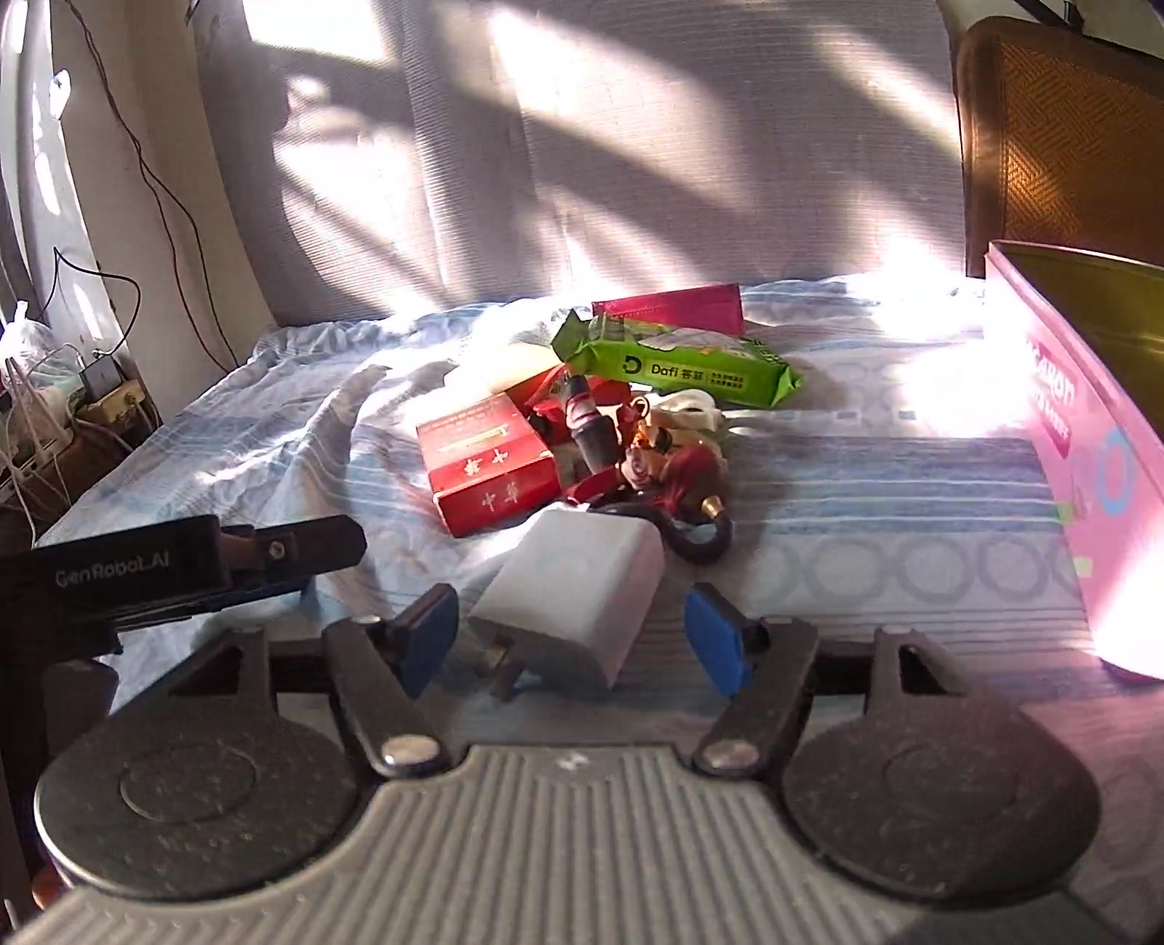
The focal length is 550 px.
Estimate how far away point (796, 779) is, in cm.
4.9
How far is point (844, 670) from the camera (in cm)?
8.1
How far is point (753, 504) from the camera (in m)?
0.214
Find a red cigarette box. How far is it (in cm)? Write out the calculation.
Position in the image: (491, 470)
Edges: (430, 485), (542, 441)
Span in pixels = sqrt((542 - 430)^2 + (485 - 441)^2) = 120 px
Actual span ≈ 5.5 cm
Distance from the camera = focal length * actual span / span in pixels = 550 * 5.5 / 120 = 25.2 cm
